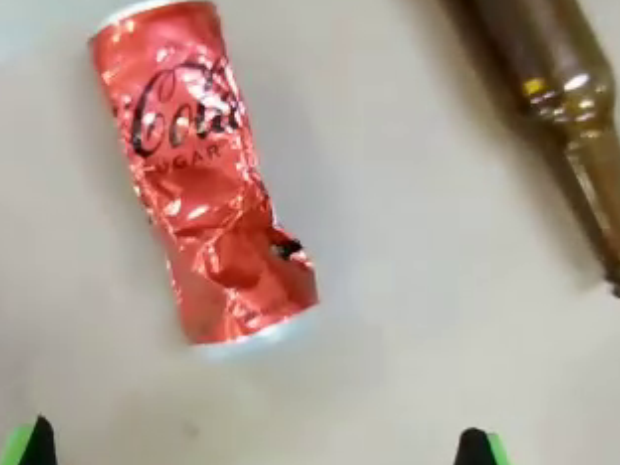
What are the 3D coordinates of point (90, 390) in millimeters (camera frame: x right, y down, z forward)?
(-87, 63, 273)

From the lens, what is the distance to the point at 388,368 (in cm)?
29.7

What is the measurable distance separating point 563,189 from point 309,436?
0.514 ft

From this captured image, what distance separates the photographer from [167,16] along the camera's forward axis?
0.777 feet

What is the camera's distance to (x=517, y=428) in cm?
30.9

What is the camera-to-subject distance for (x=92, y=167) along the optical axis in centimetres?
27.7

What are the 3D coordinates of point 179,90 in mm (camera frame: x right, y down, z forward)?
(-43, -48, 239)

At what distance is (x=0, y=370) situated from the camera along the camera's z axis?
0.266 m

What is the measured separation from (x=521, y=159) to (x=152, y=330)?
0.176 metres

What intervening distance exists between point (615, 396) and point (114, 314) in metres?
0.233

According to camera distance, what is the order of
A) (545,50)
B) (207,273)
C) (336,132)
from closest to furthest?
(207,273) → (545,50) → (336,132)

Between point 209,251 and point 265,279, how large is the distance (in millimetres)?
21

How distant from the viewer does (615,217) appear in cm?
28.2

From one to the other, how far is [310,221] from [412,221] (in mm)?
44

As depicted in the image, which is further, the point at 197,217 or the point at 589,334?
the point at 589,334

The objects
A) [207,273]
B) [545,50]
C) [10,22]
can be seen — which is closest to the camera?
[207,273]

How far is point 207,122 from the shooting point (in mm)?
241

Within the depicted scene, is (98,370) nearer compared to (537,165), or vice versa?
(98,370)

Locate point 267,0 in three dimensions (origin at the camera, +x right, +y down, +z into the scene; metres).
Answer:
(-0.016, -0.097, 0.293)

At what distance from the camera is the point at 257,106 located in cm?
29.1

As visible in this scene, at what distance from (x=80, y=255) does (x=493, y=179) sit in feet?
0.582

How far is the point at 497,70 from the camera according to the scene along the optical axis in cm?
28.3

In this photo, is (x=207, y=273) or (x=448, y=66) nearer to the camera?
(x=207, y=273)
